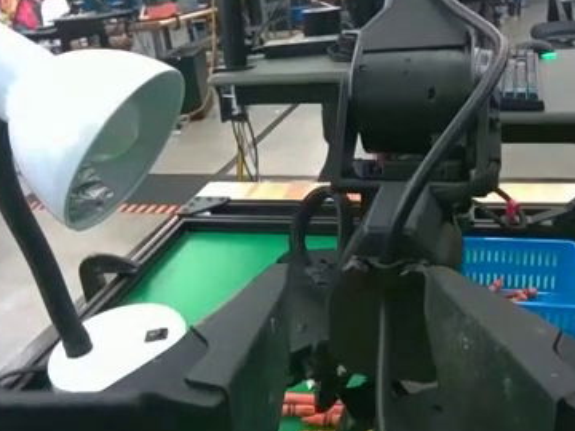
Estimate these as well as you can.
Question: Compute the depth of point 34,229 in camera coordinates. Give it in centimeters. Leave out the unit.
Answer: 43.4

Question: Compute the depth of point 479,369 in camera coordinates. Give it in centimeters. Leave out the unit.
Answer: 7.8

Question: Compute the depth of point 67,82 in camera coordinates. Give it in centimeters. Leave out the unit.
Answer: 31.6

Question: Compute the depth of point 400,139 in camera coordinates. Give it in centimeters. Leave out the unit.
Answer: 26.6

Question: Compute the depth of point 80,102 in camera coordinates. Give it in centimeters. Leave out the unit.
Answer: 30.8

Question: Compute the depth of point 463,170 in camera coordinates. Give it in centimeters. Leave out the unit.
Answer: 25.1

